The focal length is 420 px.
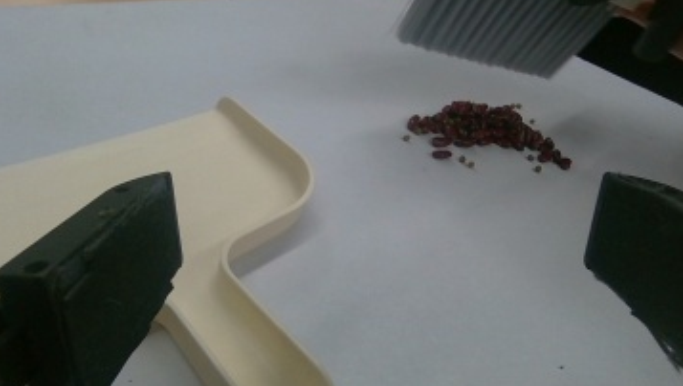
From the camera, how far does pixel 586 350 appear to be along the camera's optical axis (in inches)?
7.69

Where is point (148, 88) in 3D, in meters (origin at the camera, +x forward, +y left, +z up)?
(0.264, 0.124, 0.067)

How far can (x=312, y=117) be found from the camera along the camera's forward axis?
0.288 metres

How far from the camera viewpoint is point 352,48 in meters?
0.398

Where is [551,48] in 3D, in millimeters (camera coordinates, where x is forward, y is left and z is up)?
(296, -152, 105)

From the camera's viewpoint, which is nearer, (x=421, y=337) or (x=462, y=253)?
(x=421, y=337)

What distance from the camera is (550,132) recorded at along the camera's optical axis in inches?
14.28

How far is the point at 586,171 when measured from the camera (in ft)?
1.073

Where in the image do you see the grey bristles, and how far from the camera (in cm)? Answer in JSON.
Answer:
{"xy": [496, 8], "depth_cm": 25.3}

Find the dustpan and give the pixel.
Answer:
(121, 176)

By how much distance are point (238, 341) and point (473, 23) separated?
225 mm

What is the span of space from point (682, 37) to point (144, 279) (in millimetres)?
406

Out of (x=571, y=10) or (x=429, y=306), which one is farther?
(x=571, y=10)

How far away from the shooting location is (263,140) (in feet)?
0.755

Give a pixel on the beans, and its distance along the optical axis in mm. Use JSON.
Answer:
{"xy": [488, 127], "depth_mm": 332}

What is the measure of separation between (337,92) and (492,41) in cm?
11.7

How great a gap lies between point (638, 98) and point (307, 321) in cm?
52.0

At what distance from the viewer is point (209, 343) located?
0.498 feet

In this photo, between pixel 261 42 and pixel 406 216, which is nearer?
pixel 406 216

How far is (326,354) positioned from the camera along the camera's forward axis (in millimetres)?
163
